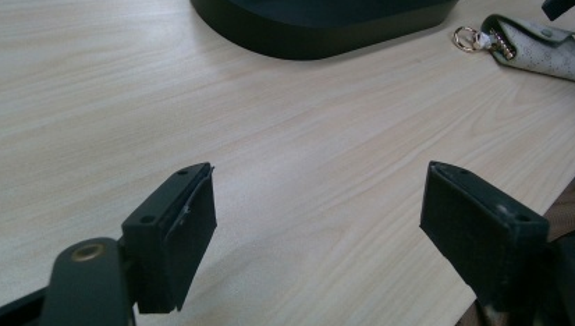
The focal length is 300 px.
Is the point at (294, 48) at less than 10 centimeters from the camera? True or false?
False
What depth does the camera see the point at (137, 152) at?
15.9 centimeters
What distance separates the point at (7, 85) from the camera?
16.1 centimeters
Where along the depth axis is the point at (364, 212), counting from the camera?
17.4 centimeters
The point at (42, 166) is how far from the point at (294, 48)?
16.5 centimeters
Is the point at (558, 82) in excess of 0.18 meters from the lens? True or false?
True
